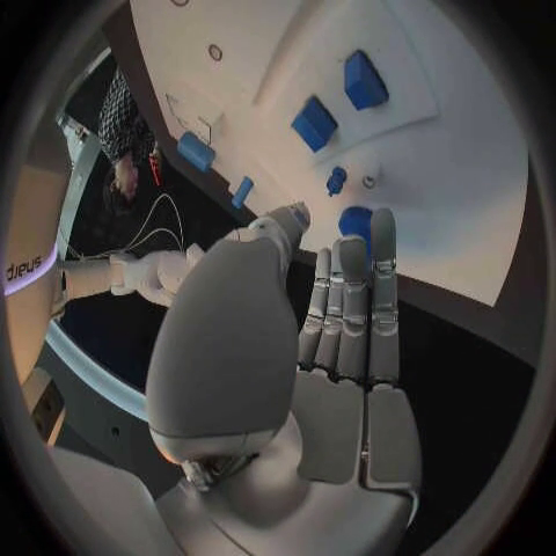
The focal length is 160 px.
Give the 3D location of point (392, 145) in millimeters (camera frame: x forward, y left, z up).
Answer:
(68, -69, 65)

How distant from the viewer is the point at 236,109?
0.110 metres

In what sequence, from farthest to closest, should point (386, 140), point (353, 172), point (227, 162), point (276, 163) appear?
point (227, 162)
point (276, 163)
point (353, 172)
point (386, 140)

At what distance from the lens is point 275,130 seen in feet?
0.367

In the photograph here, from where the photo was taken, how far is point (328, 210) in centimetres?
18.1

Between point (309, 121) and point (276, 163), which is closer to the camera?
point (309, 121)

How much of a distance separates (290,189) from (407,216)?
0.136 m

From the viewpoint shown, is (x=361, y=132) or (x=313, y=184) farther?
(x=313, y=184)

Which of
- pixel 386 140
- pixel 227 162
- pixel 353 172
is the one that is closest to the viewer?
pixel 386 140

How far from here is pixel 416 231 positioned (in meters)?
0.106

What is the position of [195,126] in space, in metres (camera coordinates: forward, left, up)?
(0.136, 0.099, 0.143)

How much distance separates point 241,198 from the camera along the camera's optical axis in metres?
0.200

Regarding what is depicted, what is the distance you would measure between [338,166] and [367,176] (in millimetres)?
35

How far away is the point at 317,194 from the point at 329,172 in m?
0.040

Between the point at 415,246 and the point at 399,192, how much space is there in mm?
58

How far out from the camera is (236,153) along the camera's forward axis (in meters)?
0.177

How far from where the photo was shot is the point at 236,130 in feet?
0.450

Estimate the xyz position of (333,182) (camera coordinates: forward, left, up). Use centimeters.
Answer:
(11.9, -4.5, 6.5)

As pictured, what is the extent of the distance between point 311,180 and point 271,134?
0.181 ft

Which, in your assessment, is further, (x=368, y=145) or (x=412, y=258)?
(x=412, y=258)

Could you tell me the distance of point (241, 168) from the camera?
8.03 inches

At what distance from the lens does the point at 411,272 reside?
0.155 m

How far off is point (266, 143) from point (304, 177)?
0.158ft
